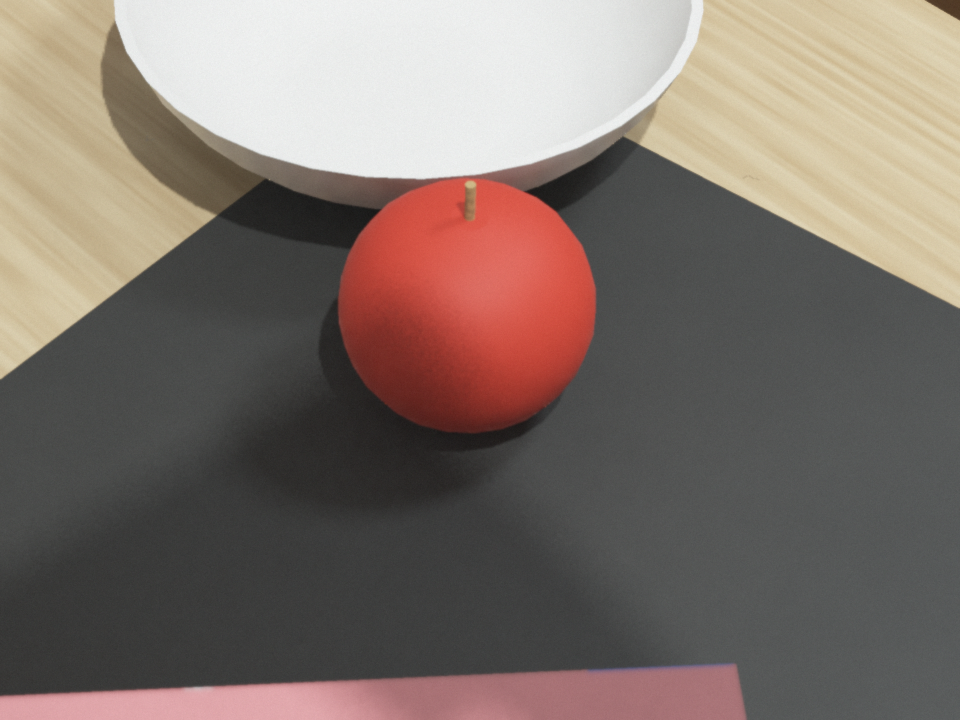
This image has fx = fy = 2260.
Give the 3D distance separating the point at <509, 382> and the point at <175, 719>. Give it in mm.
About 258 mm.
which one closer to camera, the point at <154, 21> or the point at <485, 562>?
The point at <485, 562>.
Is the camera closer to the point at <578, 107> than to the point at <177, 680>? (yes/no)
No.
depth from camera for the point at <509, 382>
Give it in mm.
About 520 mm.
How far back from the lens is the point at <175, 719> (mm)?
About 269 mm.
Check whether the distance from the camera to the point at <549, 51> is below 1000 mm. (yes/no)
Yes.
What distance is there between the point at <177, 680> and the point at <154, 21> (mm)?
About 203 mm.
Based on this photo, what's the distance between the point at <578, 107> and the point at <485, 562> (mm)?
About 159 mm.
